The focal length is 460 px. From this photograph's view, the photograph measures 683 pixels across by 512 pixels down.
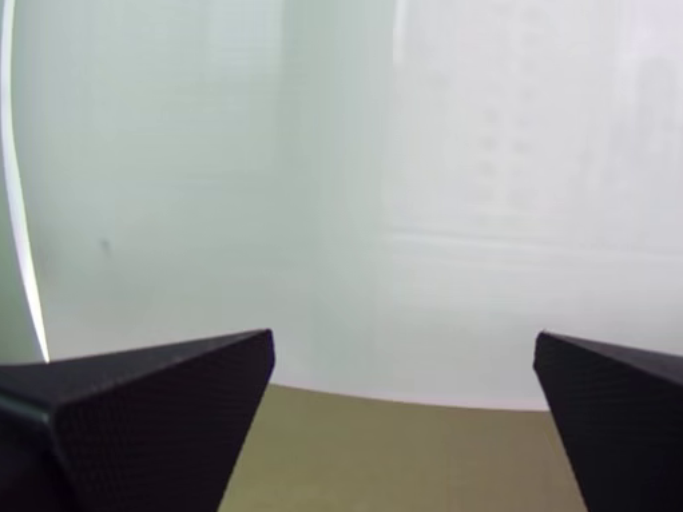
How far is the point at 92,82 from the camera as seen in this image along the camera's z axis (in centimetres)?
53.1

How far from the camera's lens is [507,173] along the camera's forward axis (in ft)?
1.613

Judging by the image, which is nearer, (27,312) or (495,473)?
(495,473)

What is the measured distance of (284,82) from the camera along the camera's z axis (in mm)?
496

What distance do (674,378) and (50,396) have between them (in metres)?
0.084

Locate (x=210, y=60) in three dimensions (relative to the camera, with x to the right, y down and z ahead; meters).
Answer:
(-0.161, -0.226, 0.497)

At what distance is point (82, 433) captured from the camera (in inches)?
1.90

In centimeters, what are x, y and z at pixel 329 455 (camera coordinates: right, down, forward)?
(-2.0, 23.3, 50.6)

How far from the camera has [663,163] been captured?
0.450m

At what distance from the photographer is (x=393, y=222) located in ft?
1.755

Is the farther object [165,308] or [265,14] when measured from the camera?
[165,308]

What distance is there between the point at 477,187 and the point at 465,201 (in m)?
0.021

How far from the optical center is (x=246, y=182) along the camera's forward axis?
548mm

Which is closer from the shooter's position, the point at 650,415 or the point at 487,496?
the point at 650,415

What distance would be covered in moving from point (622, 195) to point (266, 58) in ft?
1.472

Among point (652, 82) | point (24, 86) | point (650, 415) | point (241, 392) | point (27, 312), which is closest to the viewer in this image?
point (650, 415)

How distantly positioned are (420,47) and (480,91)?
82mm

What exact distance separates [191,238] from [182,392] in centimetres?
54.7

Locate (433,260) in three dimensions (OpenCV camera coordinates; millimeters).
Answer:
(109, 5, 543)

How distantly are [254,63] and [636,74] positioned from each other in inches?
17.49

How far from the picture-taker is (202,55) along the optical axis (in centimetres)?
49.6

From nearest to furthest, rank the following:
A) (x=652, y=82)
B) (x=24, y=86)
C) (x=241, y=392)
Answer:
(x=241, y=392), (x=652, y=82), (x=24, y=86)

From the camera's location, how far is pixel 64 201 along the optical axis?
612 millimetres
